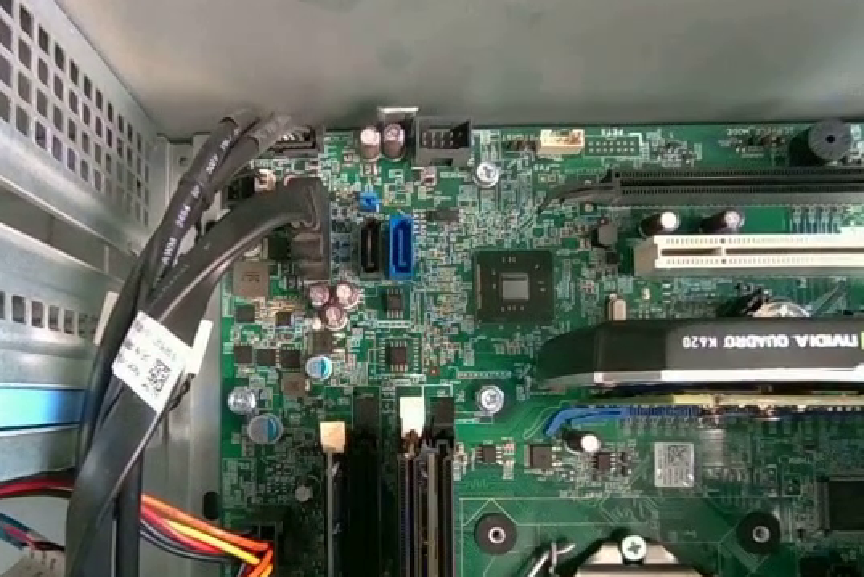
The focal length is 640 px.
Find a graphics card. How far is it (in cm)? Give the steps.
Pixel: (705, 356)
Endpoints: (699, 319), (700, 382)
Size in the image = √((700 - 699)² + (382 - 319)²) = 63 px
Actual size ≈ 1.1 cm
Depth = focal length · actual size / size in the image = 640 · 1.1 / 63 = 11.2 cm
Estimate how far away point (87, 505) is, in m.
0.119
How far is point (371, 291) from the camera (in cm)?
18.1
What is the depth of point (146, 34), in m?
0.147
